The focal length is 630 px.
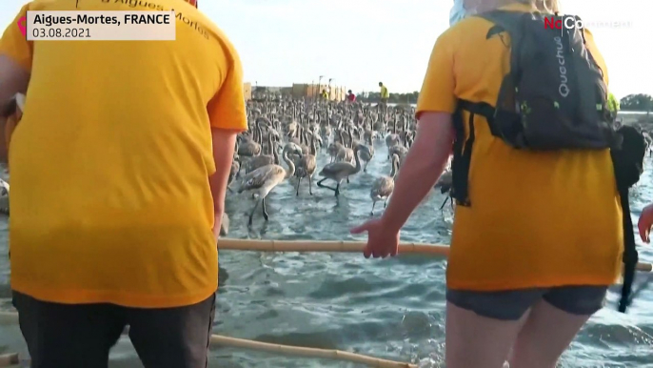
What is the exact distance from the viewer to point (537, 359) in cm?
222

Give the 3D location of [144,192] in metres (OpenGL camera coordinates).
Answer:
(-0.51, -0.02, -1.77)

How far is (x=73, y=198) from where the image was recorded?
1.73 metres

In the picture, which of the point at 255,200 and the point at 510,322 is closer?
the point at 510,322

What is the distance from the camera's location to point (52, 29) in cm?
190

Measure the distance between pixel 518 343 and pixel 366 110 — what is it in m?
39.8

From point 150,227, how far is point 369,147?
57.1ft

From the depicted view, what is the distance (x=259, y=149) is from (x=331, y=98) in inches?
1893

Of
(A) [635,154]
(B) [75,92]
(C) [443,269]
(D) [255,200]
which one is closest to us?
(B) [75,92]

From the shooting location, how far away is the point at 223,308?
6219 millimetres

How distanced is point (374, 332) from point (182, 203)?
412 centimetres

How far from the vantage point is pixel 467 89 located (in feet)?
6.59

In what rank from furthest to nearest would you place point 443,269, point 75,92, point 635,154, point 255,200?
point 255,200 > point 443,269 > point 635,154 > point 75,92

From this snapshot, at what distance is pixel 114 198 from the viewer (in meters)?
1.74

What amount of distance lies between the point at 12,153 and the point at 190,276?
0.64 meters

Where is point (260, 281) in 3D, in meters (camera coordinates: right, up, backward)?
(-0.77, -1.14, -7.32)

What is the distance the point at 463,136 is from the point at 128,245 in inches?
43.1

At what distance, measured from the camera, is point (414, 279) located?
7.41 metres

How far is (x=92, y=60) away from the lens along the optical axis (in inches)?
70.8

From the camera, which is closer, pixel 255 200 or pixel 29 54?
pixel 29 54

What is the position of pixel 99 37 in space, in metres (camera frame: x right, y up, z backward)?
(-0.66, 0.43, -1.84)

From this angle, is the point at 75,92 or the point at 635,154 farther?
the point at 635,154

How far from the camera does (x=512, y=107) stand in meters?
1.90
